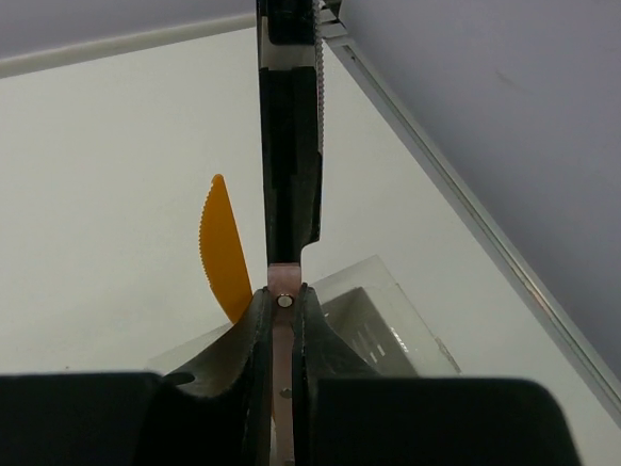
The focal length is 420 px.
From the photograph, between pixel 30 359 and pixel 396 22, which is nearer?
pixel 30 359

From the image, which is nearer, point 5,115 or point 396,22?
point 5,115

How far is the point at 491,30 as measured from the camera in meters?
0.360

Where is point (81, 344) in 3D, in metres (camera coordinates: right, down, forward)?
(-0.151, 0.074, 0.270)

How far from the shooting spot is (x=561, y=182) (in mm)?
346

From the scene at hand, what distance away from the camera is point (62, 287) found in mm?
288

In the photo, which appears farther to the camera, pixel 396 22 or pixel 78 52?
pixel 396 22

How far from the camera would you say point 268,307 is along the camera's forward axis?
5.05 inches

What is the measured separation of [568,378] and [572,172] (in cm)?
15.8

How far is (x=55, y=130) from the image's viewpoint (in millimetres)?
358

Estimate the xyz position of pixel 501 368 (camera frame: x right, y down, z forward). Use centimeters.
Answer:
(13.8, 9.8, 30.2)

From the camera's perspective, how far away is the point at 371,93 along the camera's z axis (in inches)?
18.07

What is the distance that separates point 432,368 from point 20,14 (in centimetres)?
46.4

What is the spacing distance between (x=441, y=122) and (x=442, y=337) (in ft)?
0.777

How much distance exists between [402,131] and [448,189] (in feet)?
0.257

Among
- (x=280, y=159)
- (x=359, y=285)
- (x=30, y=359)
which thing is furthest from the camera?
(x=30, y=359)

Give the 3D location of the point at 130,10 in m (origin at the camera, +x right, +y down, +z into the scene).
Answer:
(-0.185, -0.229, 0.431)

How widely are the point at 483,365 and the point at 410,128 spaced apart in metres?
0.248

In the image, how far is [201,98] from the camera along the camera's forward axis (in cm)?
40.1

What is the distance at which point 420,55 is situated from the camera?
1.451 feet

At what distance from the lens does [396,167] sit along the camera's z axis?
1.276 ft

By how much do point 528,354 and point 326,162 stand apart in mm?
224

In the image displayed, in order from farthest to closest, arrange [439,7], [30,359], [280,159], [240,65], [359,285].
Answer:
[240,65] → [439,7] → [30,359] → [359,285] → [280,159]
